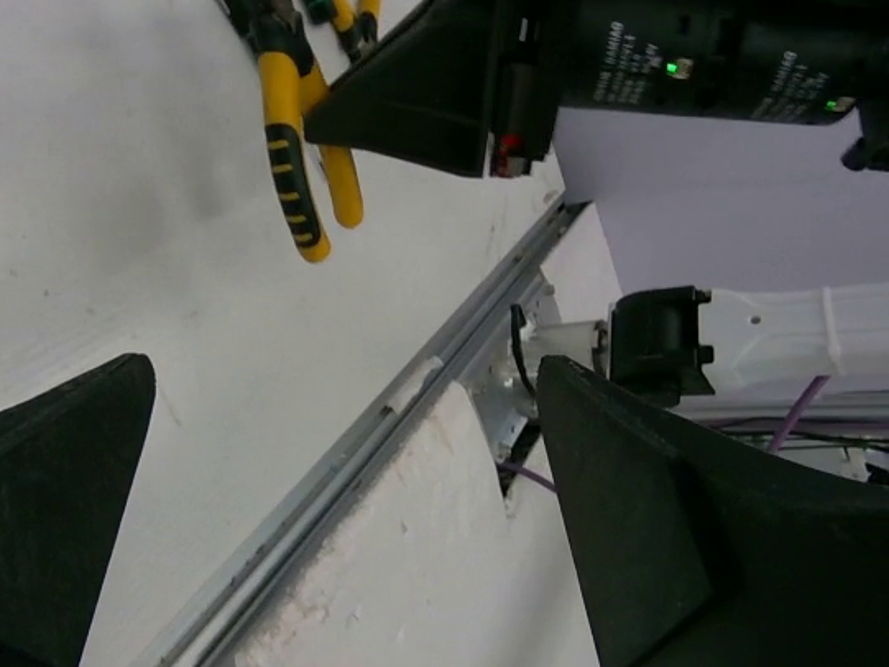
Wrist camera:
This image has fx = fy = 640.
distance gripper fingertips→the pliers at (291, 76)?
1. 6.7 centimeters
2. 13.9 centimeters
=> 2.
